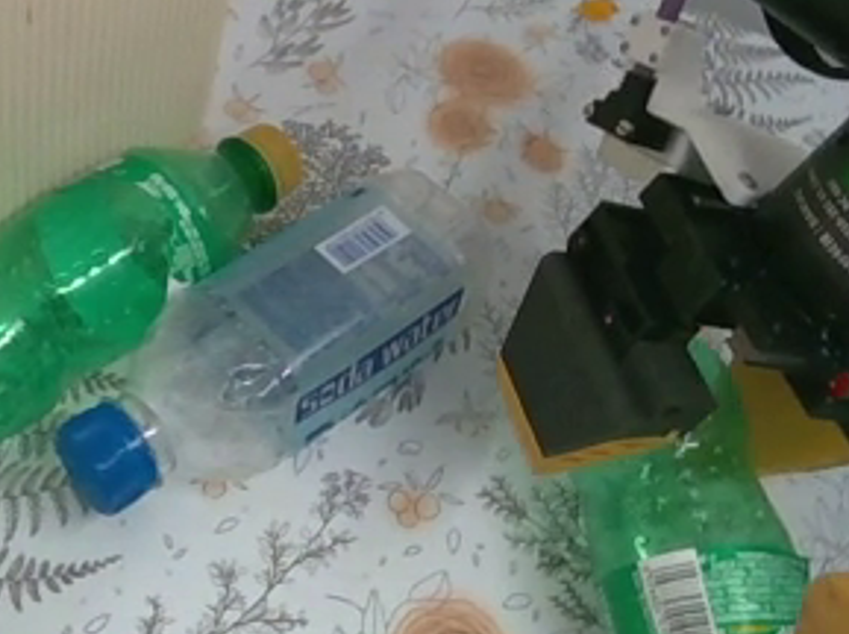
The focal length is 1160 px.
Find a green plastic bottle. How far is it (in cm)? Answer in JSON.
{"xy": [10, 318], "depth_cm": 36.0}
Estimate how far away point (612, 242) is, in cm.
32.5
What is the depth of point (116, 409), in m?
0.356
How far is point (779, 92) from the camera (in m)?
0.568
